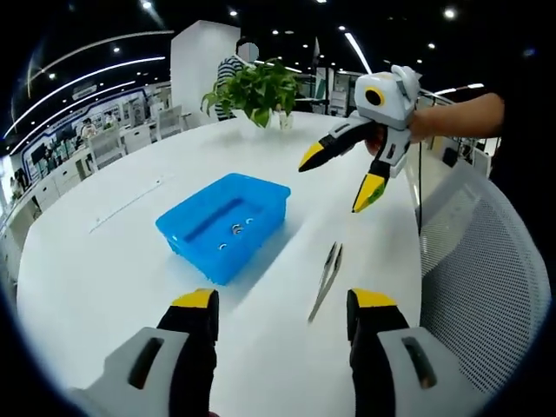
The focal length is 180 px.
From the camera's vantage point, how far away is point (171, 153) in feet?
2.008

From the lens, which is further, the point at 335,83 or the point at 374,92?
the point at 335,83

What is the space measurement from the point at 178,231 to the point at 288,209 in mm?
186

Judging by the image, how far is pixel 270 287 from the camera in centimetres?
19.8

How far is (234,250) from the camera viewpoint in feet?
0.626

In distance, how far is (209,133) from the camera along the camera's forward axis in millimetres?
867

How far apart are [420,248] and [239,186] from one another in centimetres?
33.5

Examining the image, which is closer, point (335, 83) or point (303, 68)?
point (303, 68)

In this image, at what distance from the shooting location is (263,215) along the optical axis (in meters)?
0.226

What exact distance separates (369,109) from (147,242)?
38.7cm

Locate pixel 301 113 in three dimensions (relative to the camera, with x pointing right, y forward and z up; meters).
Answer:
(0.189, 1.583, 0.922)

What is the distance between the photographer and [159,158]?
0.568m

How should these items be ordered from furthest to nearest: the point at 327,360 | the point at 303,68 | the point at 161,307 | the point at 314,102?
the point at 303,68 > the point at 314,102 > the point at 161,307 > the point at 327,360

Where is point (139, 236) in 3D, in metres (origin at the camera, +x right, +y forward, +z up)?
(-0.249, 0.247, -0.047)

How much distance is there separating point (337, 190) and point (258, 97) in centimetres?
45.1

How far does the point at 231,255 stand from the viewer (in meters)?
0.188

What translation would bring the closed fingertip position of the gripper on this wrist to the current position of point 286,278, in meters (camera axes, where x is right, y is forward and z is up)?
(0.001, 0.093, -0.023)

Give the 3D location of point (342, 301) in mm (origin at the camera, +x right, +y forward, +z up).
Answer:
(68, 181, -103)

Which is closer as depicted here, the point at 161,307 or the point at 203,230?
the point at 161,307

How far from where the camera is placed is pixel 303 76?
184.46 inches

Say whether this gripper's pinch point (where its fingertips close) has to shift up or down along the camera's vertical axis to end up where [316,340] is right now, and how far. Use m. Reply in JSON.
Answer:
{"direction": "down", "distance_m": 0.070}

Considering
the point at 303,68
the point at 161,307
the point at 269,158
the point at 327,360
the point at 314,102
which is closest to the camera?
the point at 327,360

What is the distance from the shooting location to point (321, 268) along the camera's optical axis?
8.70 inches

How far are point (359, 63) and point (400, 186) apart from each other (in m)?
5.729

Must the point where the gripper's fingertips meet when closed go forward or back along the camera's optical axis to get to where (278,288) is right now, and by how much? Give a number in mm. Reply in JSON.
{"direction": "forward", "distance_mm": 81}

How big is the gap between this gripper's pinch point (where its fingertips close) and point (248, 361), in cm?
9.0

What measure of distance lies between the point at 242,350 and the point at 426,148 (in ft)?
21.152
